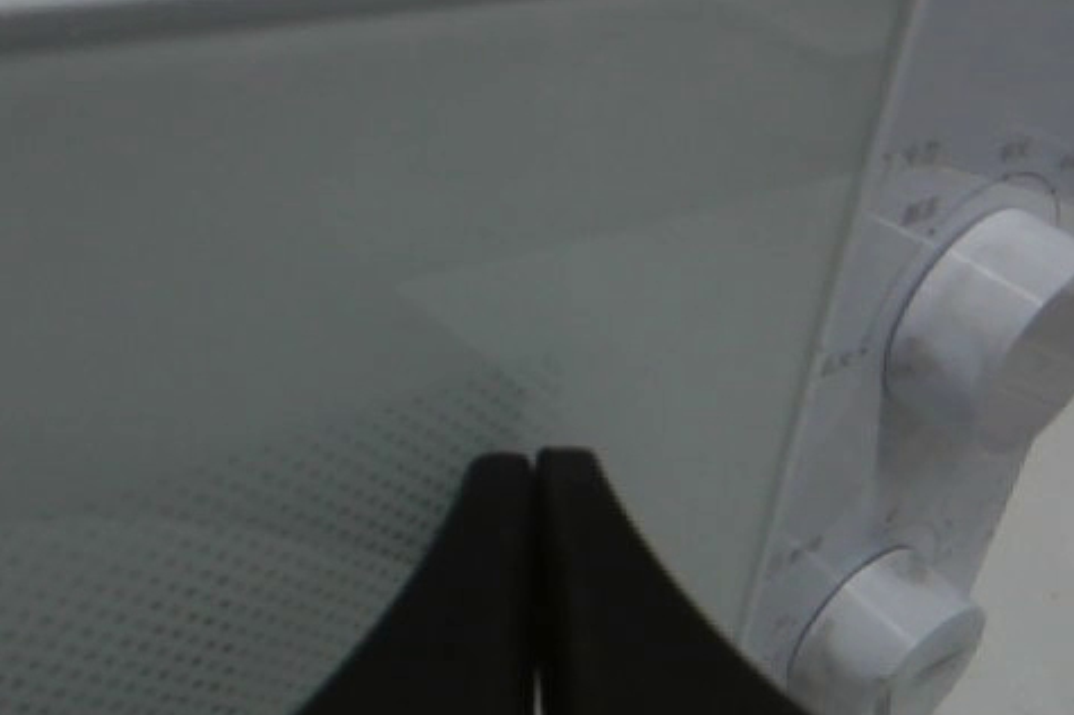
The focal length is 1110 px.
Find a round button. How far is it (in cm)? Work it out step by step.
Pixel: (1005, 329)
Edges: (949, 425), (1060, 231)
Size in pixels = sqrt((1060 - 949)**2 + (425 - 231)**2) = 224 px
True size ~ 3.0 cm
Depth = focal length * true size / size in pixels = 1110 * 3.0 / 224 = 14.9 cm
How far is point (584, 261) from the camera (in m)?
0.113
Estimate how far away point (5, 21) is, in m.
0.075
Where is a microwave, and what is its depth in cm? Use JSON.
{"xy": [281, 170], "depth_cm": 9.0}
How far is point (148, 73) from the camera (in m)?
0.081
